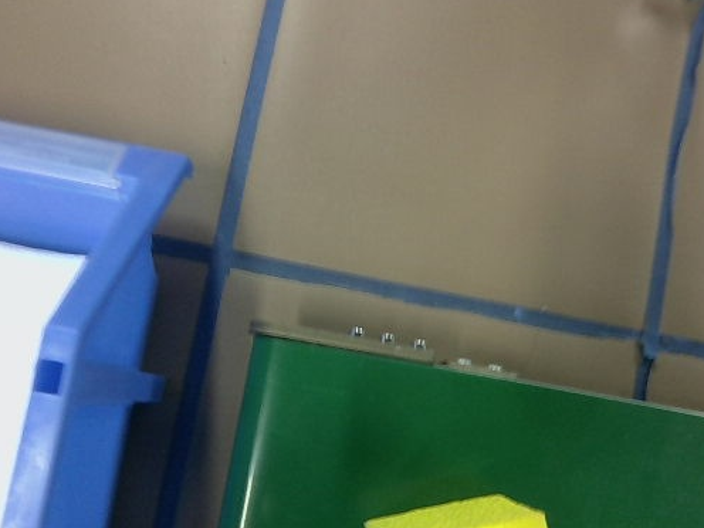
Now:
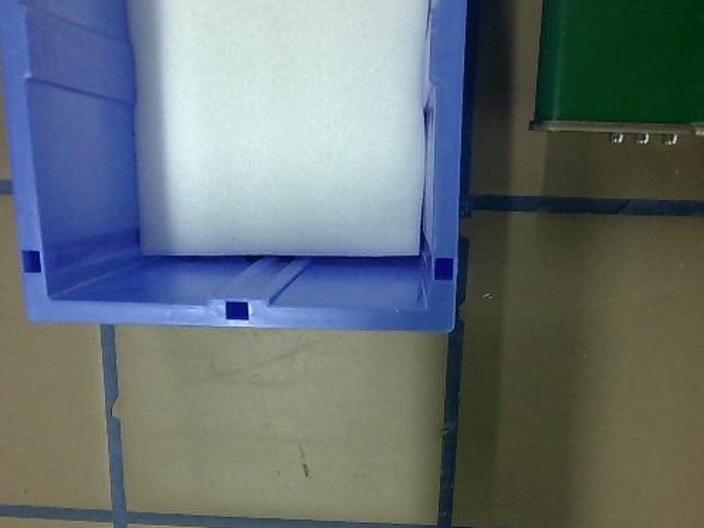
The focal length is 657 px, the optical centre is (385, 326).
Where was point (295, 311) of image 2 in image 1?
out of view
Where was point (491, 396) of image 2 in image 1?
out of view
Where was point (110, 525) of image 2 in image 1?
out of view
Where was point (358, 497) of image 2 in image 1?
out of view
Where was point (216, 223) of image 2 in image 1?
out of view
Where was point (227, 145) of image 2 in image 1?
out of view
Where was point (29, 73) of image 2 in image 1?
out of view
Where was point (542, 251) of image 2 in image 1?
out of view
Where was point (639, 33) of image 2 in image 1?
out of view
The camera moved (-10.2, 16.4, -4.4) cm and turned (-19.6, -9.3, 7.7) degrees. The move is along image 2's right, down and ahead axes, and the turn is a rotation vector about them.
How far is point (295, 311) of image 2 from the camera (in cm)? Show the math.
Same point in image 1: out of view, so can't triangulate
Depth by eye: about 30.7 cm
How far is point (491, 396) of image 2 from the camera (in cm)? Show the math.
Same point in image 1: out of view, so can't triangulate
Depth by eye: about 45.7 cm
